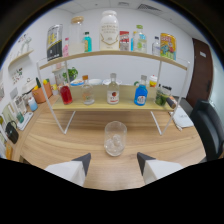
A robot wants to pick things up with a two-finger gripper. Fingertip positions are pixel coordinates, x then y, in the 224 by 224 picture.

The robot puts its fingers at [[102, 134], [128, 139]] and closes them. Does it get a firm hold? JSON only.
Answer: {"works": true}

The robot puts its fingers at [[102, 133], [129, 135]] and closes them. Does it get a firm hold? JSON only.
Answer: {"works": true}

